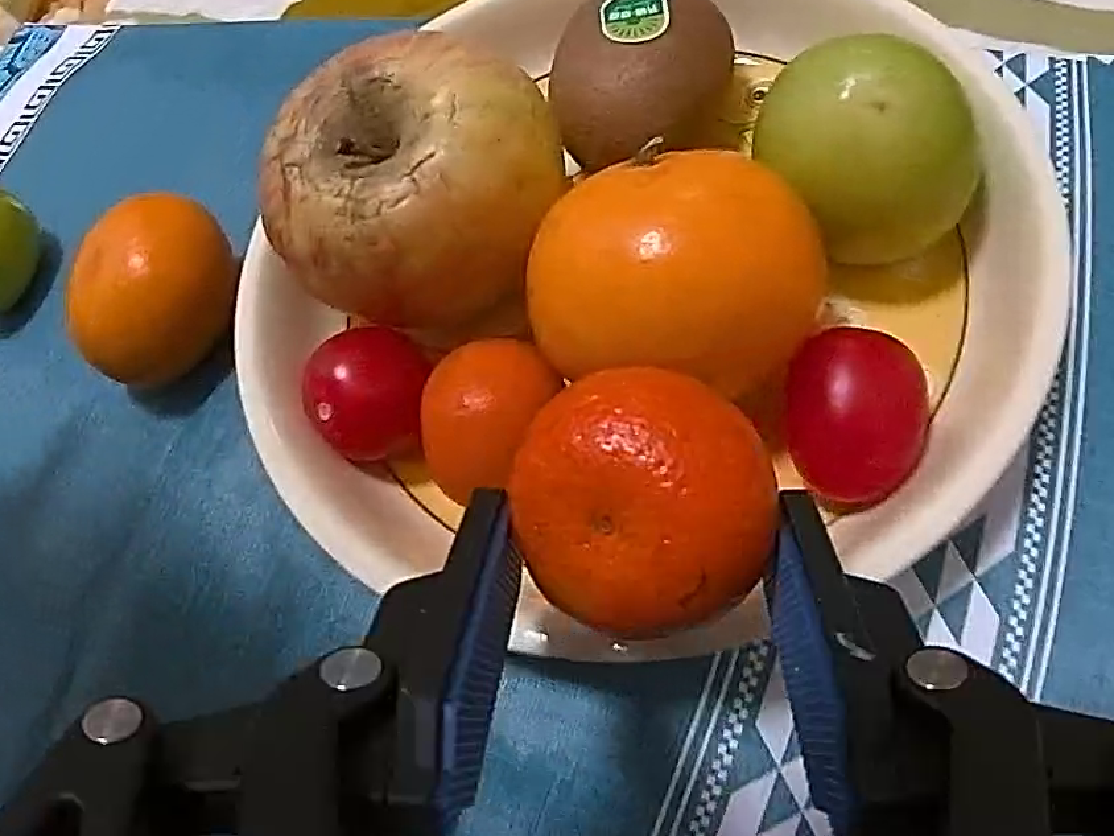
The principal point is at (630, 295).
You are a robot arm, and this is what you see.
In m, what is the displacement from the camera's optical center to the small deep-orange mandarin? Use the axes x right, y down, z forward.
(0.001, 0.024, 0.103)

